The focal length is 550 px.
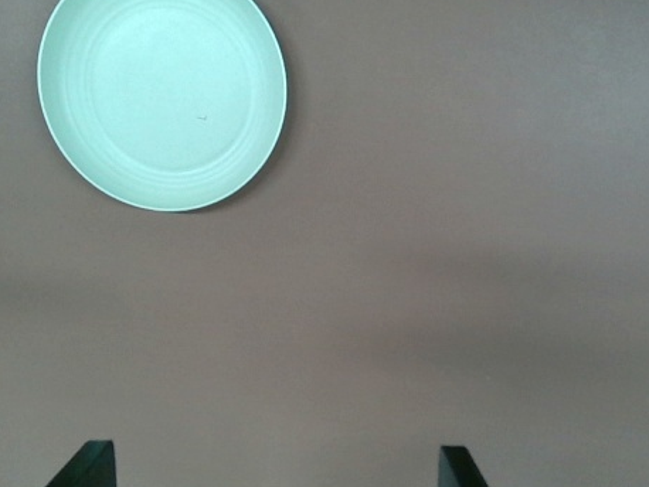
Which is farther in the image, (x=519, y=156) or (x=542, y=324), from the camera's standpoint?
(x=542, y=324)

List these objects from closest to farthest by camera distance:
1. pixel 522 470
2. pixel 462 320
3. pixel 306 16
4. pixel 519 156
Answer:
pixel 306 16 → pixel 519 156 → pixel 462 320 → pixel 522 470

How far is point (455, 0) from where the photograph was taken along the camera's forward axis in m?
0.514

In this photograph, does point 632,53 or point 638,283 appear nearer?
point 632,53

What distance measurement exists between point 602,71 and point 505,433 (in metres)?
0.396

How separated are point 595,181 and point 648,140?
0.208ft

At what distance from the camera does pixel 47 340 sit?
58.0 cm

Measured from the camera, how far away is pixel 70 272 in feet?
1.849

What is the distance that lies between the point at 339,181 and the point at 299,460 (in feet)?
1.050

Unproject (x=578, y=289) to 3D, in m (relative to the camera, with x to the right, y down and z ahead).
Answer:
(0.269, 0.049, 0.580)

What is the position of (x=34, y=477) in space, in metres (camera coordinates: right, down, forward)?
(-0.335, 0.271, 0.618)

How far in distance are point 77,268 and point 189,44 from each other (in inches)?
9.97

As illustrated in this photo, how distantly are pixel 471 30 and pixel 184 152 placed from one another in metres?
0.296

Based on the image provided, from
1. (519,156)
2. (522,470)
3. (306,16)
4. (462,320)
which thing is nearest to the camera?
(306,16)

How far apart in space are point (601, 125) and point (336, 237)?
0.284 metres

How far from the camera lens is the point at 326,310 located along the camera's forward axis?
578 millimetres

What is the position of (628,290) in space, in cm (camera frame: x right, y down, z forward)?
(32.3, 5.1, 58.2)

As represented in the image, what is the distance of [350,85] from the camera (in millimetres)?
529

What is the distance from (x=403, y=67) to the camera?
20.73 inches

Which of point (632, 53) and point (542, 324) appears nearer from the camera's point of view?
point (632, 53)

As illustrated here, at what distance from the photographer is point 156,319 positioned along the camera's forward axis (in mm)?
576

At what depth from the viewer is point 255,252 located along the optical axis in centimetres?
56.2

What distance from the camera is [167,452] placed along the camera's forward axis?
0.613 metres
